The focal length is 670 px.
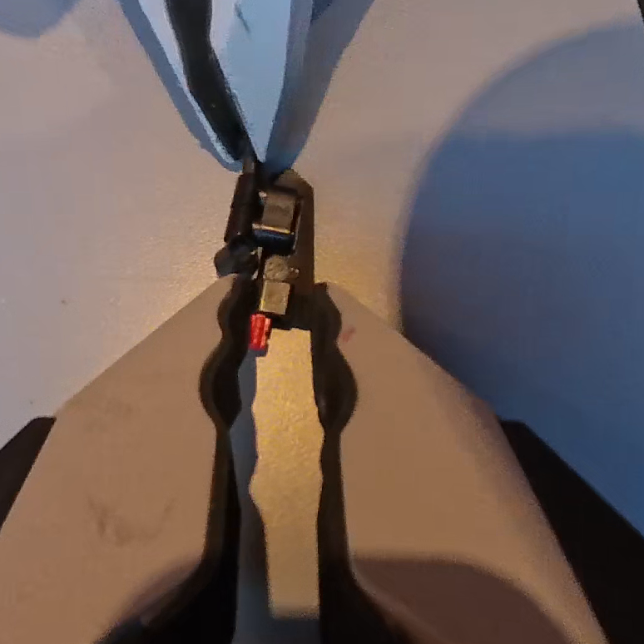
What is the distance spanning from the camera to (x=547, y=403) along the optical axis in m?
0.153

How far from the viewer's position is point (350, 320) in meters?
0.117

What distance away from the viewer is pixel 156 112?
0.551ft

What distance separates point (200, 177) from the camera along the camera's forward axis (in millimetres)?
163

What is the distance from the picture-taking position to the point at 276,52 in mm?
139
